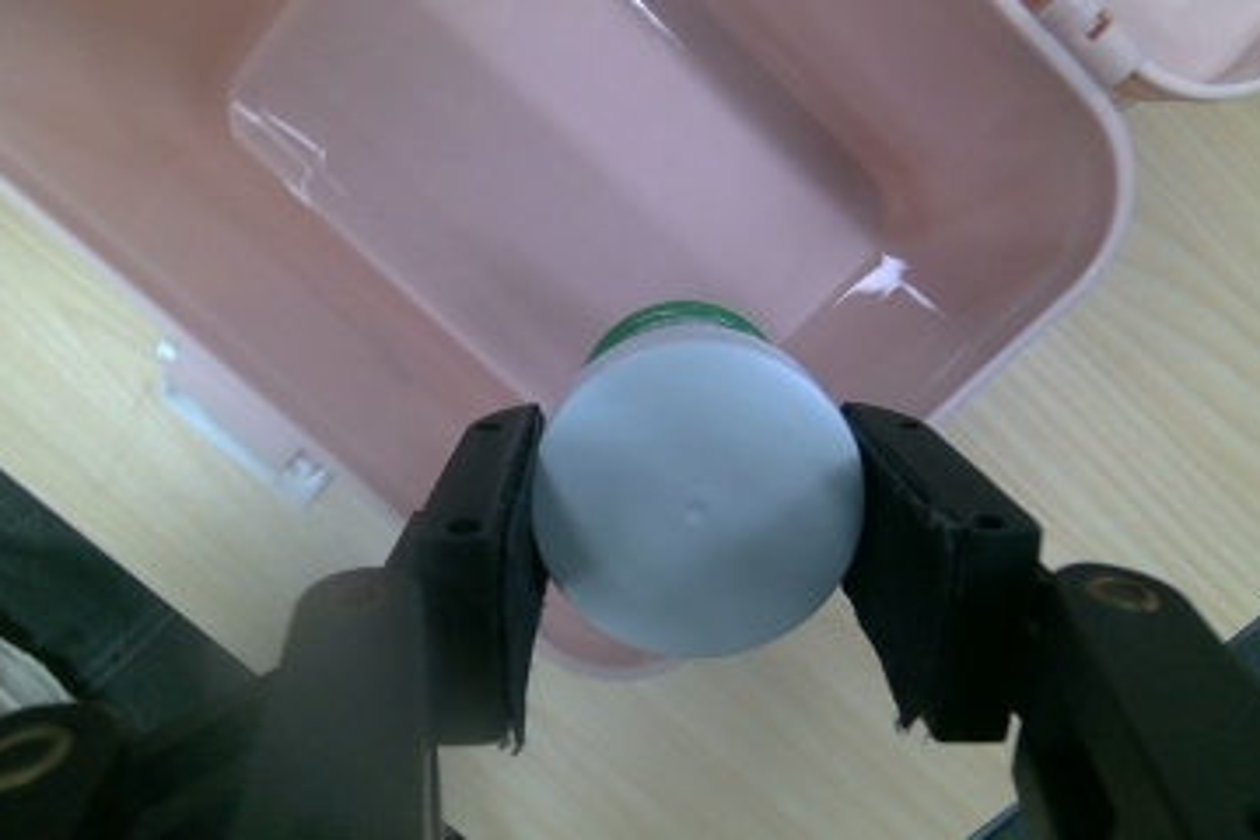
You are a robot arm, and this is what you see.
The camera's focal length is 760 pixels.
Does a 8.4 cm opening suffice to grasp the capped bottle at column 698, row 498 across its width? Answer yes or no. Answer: yes
